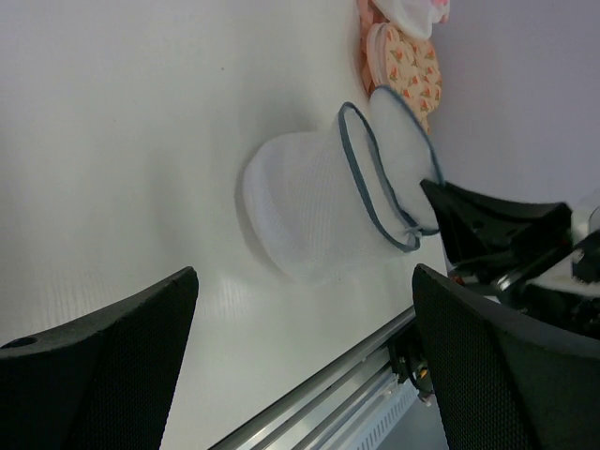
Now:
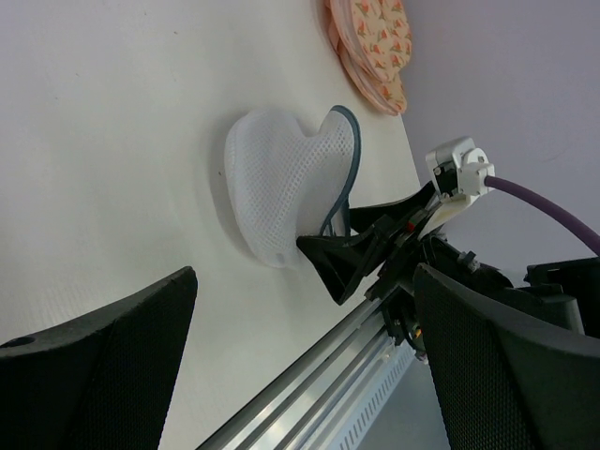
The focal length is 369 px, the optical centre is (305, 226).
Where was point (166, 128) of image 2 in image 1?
[202, 155]
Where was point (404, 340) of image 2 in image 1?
[408, 379]
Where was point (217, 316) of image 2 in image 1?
[228, 333]
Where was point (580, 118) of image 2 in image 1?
out of view
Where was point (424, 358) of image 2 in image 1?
[427, 400]
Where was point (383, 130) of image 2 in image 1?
hidden
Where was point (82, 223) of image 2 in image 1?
[119, 235]
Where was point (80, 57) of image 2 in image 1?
[136, 88]
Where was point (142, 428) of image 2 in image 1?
on the gripper
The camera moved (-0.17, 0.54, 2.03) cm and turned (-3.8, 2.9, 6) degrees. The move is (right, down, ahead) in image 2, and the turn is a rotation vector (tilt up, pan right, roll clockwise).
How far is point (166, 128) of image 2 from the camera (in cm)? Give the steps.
Same point in image 1: (202, 155)
Lens distortion: small
Without the rotation = (202, 155) rotated by (3.8, -2.9, -6) degrees = (172, 140)
Shift in y = 140 - 128 = 12 px
Pixels from centre = 140 - 226 = -86 px
Depth = (focal length · move down - pixels from centre · move ahead) / shift = (369 · 0.54 - (-86) · 2.03) / 12 = (199.26 - (-174.58)) / 12 = 373.84 / 12 = 31.2 cm
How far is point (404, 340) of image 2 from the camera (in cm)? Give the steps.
Same point in image 1: (408, 379)
Lens distortion: small
Without the rotation = (408, 379) rotated by (3.8, -2.9, -6) degrees = (400, 339)
Shift in x = 400 - 404 = -4 px, too small to triangulate
Estimated depth ≈ 58.3 cm
